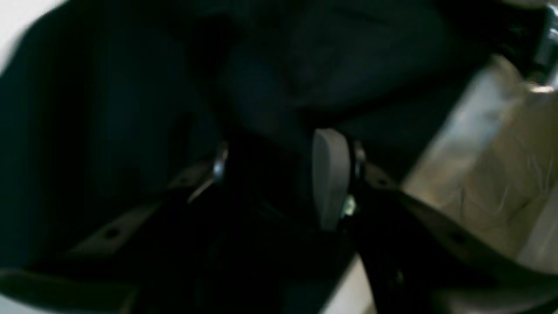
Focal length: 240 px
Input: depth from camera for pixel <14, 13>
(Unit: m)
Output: Pixel <14, 13> sits about 0.129 metres away.
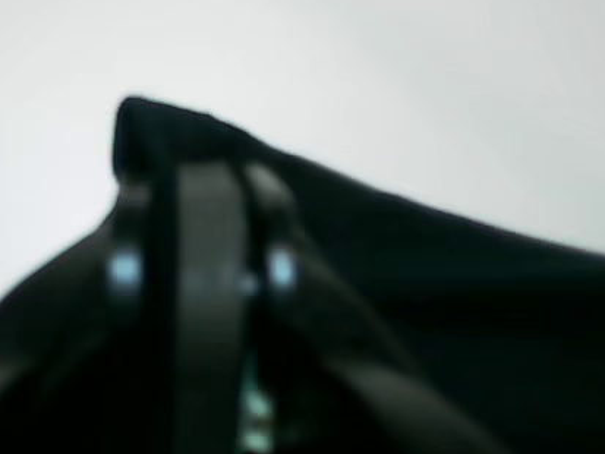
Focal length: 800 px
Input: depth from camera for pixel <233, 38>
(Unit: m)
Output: Pixel <233, 38> sits about 0.207 metres away.
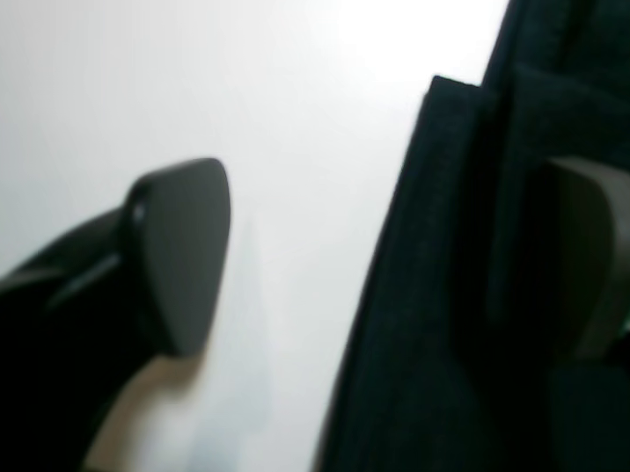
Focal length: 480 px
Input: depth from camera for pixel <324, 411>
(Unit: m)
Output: Pixel <324, 411> sits about 0.142 metres away.
